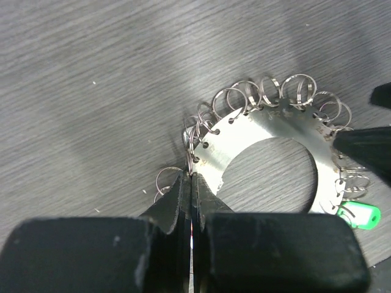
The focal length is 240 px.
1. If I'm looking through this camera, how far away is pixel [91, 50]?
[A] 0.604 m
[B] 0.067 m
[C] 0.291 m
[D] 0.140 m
D
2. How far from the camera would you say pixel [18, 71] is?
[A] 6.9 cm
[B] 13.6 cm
B
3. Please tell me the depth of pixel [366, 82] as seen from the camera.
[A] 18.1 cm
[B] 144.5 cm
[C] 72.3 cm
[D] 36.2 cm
A
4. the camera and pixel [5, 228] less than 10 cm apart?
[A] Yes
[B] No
B
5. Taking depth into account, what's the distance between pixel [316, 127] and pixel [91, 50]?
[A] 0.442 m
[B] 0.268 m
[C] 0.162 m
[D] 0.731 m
C
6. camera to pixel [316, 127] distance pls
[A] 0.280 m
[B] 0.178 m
B
